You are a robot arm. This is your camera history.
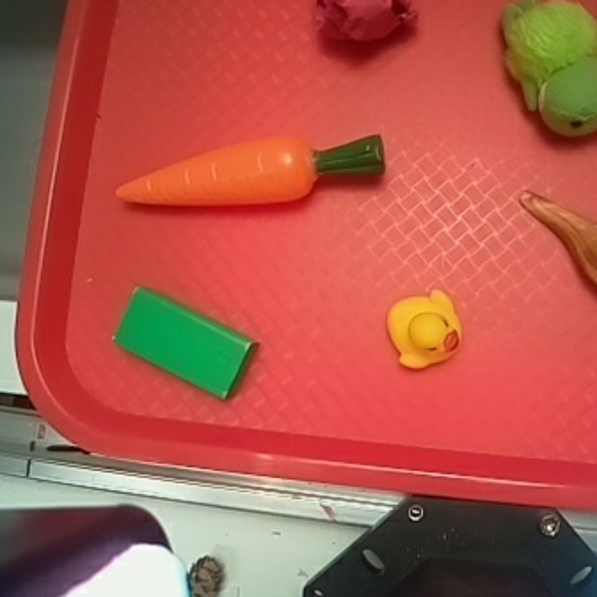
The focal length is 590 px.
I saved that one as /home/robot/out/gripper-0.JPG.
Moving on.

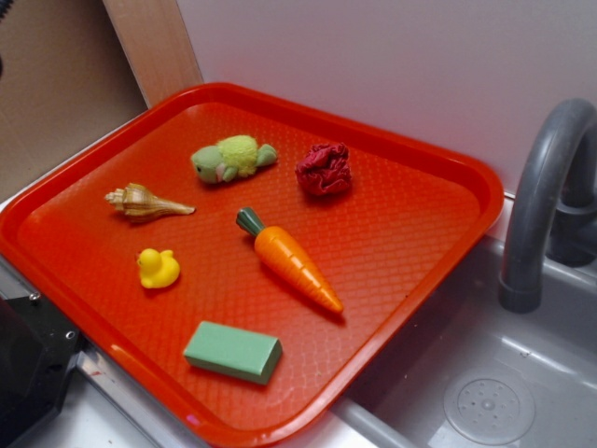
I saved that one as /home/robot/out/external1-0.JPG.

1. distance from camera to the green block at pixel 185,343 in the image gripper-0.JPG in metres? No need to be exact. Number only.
0.27
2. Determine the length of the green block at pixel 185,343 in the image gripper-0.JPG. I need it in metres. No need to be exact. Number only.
0.06
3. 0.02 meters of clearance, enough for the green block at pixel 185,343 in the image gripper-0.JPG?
No.
